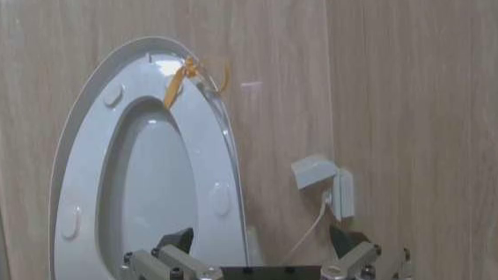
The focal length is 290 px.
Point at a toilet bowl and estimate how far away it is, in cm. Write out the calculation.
Location: (144, 171)
Edges: (49, 205), (239, 186)
Size in the image = √((239 − 49)² + (205 − 186)²) = 191 px
Physical size ≈ 38.3 cm
Distance = focal length × physical size ÷ size in the image = 290 × 38.3 ÷ 191 = 58.2 cm
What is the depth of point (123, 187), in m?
0.613
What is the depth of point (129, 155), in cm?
62.0
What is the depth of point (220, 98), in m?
0.602
